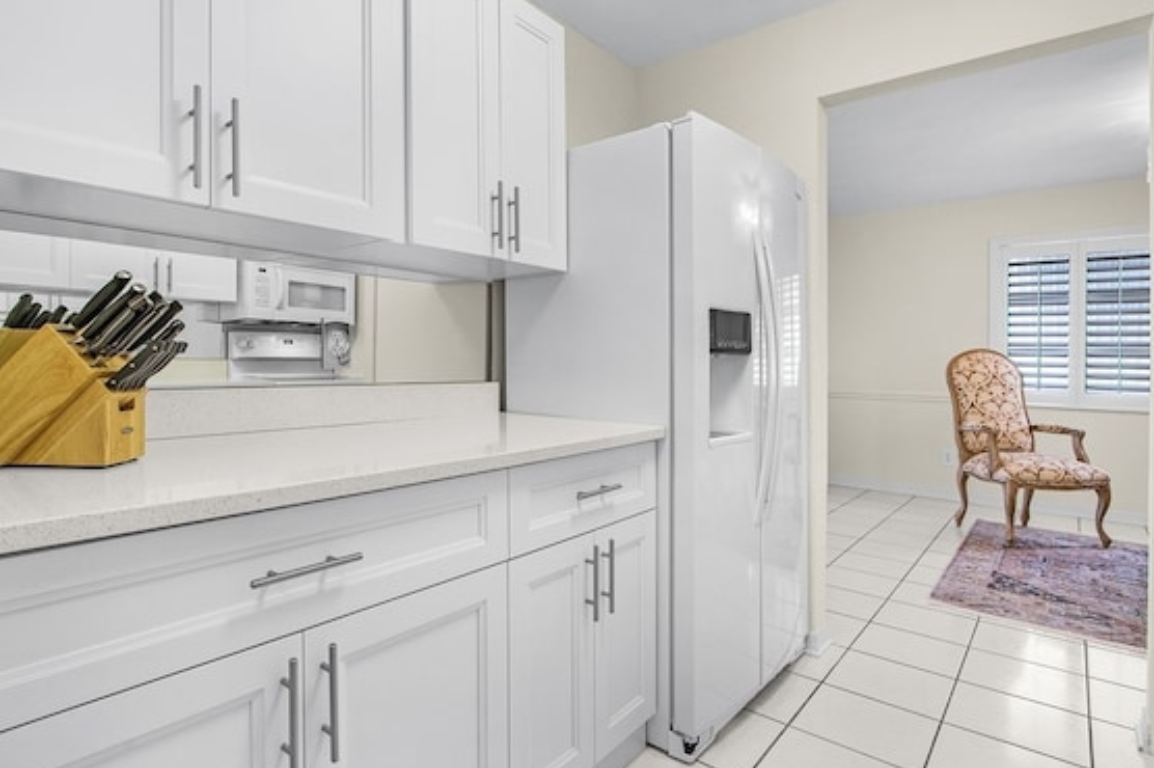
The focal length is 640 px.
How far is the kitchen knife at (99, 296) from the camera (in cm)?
117.6
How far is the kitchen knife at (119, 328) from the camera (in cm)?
114.6
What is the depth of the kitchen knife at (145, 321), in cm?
117.7
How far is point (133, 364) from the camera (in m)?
1.13
